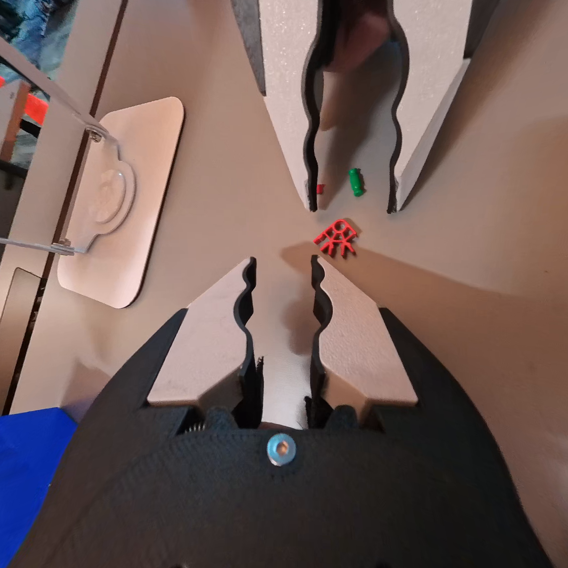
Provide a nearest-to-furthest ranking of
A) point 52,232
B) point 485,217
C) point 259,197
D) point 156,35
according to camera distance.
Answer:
point 485,217 < point 259,197 < point 156,35 < point 52,232

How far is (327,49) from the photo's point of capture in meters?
0.114

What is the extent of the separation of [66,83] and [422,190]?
565 millimetres

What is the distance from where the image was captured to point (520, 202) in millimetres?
118

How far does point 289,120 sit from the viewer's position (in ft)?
0.384

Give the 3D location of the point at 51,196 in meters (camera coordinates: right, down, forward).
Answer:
(-0.342, -0.128, 0.350)

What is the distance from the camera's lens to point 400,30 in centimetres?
9.0

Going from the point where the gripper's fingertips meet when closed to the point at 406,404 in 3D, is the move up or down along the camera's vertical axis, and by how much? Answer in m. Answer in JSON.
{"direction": "down", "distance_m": 0.047}

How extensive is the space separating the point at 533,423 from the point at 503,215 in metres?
0.097

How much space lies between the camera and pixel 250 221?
0.188 m

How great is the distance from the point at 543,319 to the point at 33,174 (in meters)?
0.631

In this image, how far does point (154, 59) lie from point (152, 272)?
0.851ft

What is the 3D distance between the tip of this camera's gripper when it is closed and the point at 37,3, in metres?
5.617

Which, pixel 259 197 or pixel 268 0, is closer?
pixel 268 0

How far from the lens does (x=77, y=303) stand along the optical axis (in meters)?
0.279

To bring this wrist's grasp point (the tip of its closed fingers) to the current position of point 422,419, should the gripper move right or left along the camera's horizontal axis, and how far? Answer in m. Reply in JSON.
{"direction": "right", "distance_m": 0.034}

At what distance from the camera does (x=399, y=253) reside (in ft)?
0.454

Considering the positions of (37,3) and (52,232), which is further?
(37,3)

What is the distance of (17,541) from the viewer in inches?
5.32

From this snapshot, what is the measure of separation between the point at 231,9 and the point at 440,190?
10.94 inches

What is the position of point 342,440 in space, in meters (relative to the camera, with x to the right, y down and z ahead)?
(0.012, 0.033, 0.050)

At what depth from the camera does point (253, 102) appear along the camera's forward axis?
204mm

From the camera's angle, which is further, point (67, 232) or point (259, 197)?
point (67, 232)

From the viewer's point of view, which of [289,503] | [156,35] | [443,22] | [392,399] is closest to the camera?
[289,503]

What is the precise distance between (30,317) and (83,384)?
16.6cm

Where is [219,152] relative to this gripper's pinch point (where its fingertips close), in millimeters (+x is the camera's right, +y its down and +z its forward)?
(-58, -102, 62)

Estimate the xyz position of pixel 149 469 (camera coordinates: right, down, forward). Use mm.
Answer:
(-26, 36, 46)
